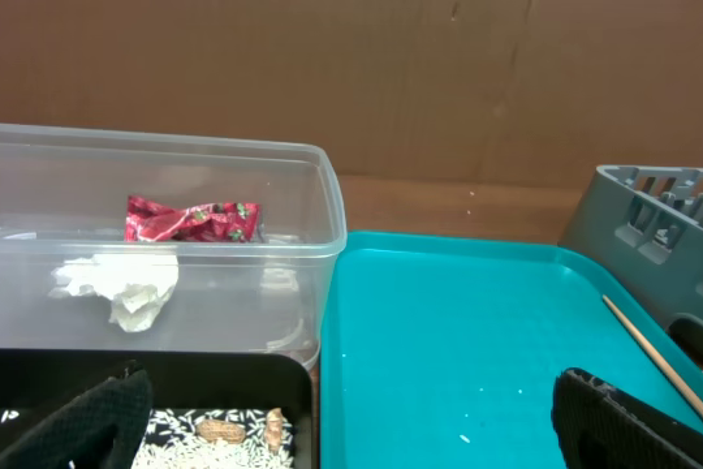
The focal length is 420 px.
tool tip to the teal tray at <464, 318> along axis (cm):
23.3
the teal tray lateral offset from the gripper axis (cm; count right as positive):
9.8
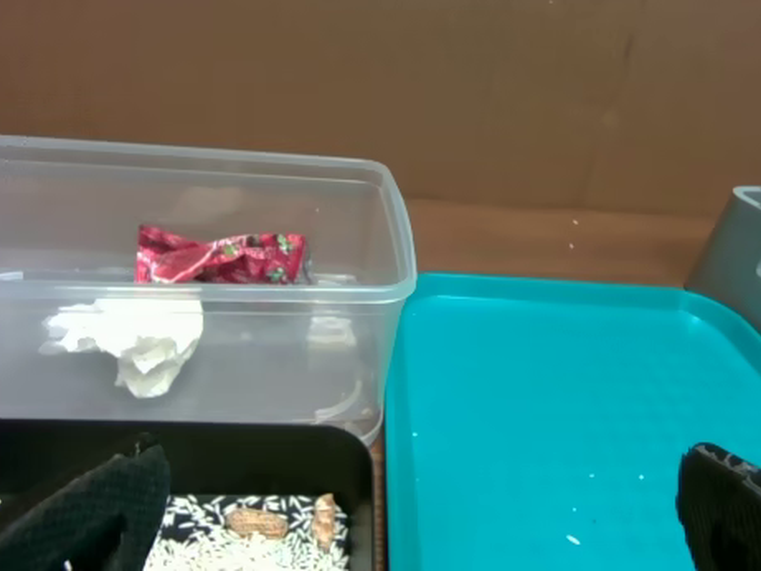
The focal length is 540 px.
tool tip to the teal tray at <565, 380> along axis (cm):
23.3
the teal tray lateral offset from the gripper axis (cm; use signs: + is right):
9.8
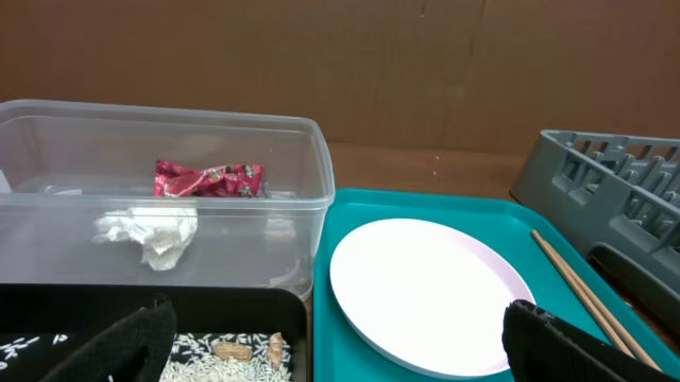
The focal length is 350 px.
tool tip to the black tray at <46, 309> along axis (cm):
10.6
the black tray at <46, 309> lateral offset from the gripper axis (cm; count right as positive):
-20.4
